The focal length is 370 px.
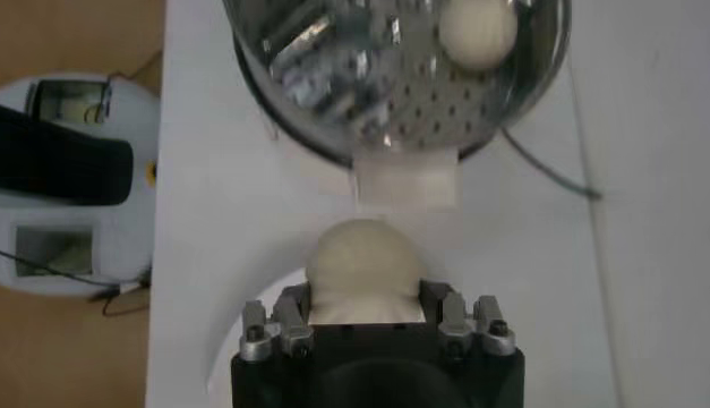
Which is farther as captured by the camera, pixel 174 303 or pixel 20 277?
pixel 20 277

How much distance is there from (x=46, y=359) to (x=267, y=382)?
1.308 meters

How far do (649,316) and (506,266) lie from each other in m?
0.180

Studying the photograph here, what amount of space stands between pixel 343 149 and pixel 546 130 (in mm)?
389

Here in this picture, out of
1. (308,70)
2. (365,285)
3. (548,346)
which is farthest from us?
(548,346)

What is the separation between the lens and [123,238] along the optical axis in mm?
917

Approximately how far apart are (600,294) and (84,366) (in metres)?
1.298

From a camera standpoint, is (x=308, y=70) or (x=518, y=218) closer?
(x=308, y=70)

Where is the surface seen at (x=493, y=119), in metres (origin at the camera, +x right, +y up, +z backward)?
(0.131, 0.080, -0.353)

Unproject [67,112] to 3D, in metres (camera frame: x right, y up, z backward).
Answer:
(-0.806, 0.255, -1.042)

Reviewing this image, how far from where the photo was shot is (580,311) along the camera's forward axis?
50.8 cm

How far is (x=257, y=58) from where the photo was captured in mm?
282

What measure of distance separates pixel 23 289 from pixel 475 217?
1067 millimetres

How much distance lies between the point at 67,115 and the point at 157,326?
0.923 metres

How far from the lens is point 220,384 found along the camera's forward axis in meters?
0.415

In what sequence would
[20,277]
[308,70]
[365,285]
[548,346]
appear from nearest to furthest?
1. [365,285]
2. [308,70]
3. [548,346]
4. [20,277]

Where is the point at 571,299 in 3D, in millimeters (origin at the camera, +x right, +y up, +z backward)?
(300, -132, -509)

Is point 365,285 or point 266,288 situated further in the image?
point 266,288

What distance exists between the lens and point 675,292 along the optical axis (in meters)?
0.420

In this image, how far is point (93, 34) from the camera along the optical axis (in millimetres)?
1271

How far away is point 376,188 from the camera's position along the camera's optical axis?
0.296 meters

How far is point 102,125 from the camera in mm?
966

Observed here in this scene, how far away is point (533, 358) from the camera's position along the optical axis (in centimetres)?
48.8
